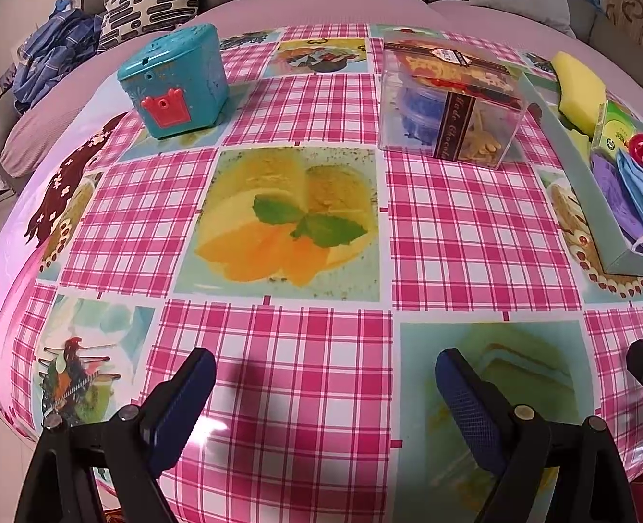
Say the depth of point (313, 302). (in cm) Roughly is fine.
14 cm, roughly.
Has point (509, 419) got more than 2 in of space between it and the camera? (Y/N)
Y.
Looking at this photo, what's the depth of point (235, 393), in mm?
Maybe 121 mm.
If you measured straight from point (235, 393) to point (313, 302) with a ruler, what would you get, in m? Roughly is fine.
Roughly 0.06 m.
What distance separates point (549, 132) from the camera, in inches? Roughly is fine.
Close to 7 in.
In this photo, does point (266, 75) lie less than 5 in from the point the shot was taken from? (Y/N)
N.
